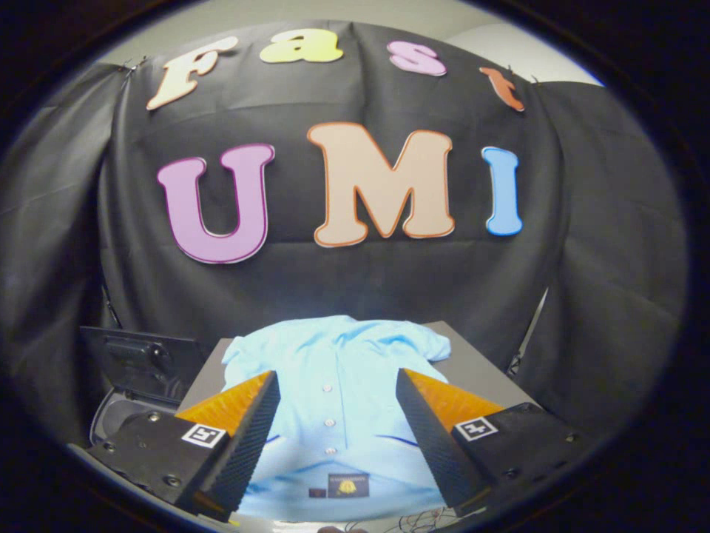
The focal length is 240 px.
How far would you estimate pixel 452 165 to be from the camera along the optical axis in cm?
49.6

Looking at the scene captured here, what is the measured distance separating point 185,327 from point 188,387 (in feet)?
0.967

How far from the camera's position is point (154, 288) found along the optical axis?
1.670 ft

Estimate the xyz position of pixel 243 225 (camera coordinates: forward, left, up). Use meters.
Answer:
(0.487, 0.243, 0.106)

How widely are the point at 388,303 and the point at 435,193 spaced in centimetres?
32.3

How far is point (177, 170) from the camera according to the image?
41.4 centimetres

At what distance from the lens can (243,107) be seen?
1.282 feet

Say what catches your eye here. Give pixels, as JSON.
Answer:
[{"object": "washing machine", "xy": [116, 418]}, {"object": "dark label", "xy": [347, 485]}, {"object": "light blue shirt", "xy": [334, 370]}, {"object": "small square black-and-white marker", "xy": [204, 435]}]

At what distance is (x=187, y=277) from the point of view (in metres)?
0.519

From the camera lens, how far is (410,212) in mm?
514

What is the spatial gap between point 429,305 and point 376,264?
0.654 feet

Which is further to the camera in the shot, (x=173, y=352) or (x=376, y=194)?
(x=376, y=194)

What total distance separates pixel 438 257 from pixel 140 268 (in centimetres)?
80.4

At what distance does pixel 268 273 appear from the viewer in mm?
539

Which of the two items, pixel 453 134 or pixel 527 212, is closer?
pixel 453 134

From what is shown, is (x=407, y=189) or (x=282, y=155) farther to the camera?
(x=407, y=189)

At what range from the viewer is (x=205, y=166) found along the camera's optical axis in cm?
42.4

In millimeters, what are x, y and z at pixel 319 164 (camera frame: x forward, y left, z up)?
(454, 71, 241)
